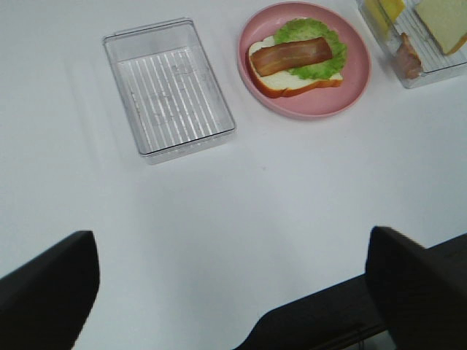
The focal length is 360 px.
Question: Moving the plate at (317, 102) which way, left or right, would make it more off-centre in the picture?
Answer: right

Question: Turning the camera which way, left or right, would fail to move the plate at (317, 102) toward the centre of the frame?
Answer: left

